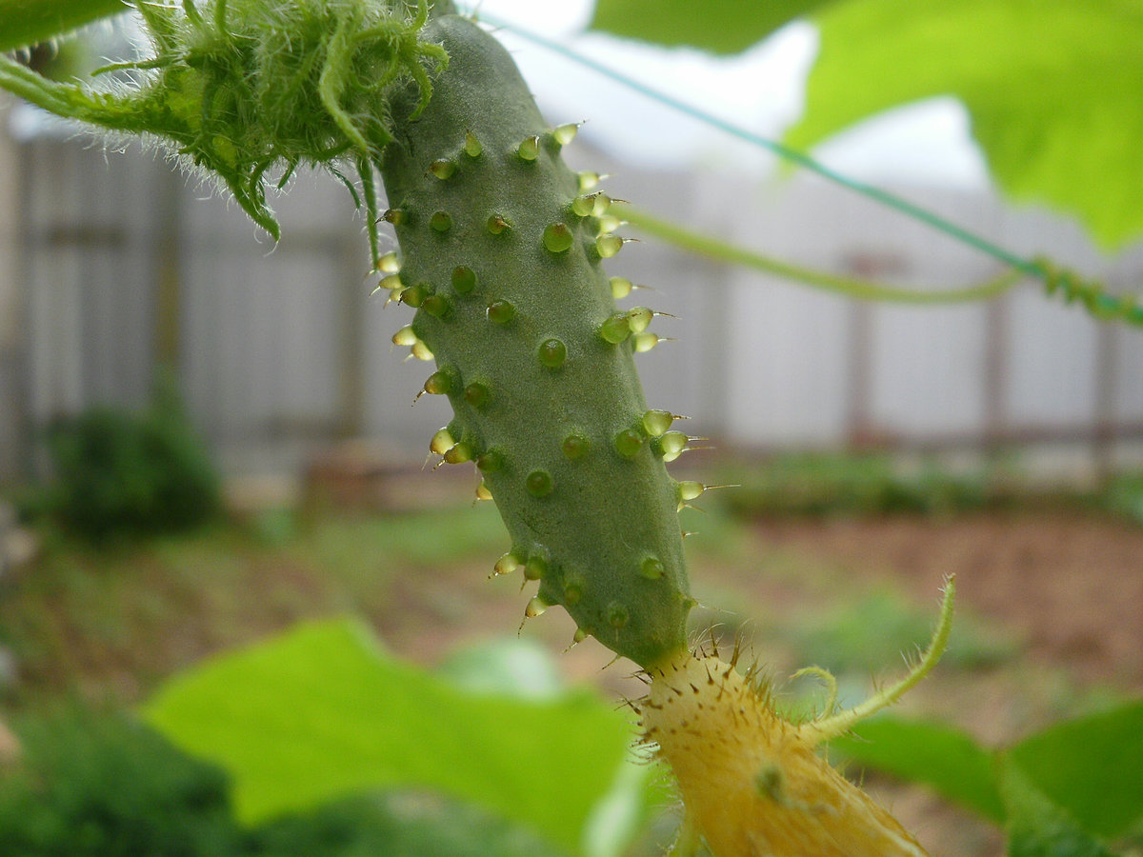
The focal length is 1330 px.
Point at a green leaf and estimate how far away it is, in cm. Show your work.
Pixel: (928, 760)
Endpoints: (834, 739), (999, 794)
Apparent size = √((999 − 834)² + (794 − 739)²) = 174 px
Actual size ≈ 3.0 cm
Distance = focal length × actual size ÷ apparent size = 1330 × 3.0 ÷ 174 = 22.9 cm
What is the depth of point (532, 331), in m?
0.136
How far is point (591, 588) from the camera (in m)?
0.134
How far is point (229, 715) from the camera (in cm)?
30.6
